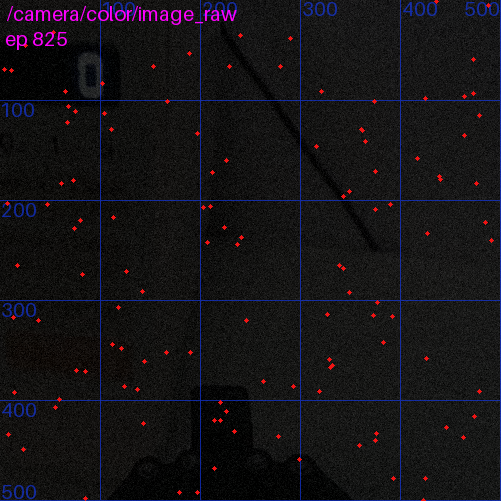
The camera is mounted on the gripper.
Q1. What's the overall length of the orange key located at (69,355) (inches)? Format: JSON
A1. {"value_in": 2.3}

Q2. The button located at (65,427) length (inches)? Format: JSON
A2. {"value_in": 2.3}

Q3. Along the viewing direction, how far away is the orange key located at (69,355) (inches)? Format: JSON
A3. {"value_in": 11.0}

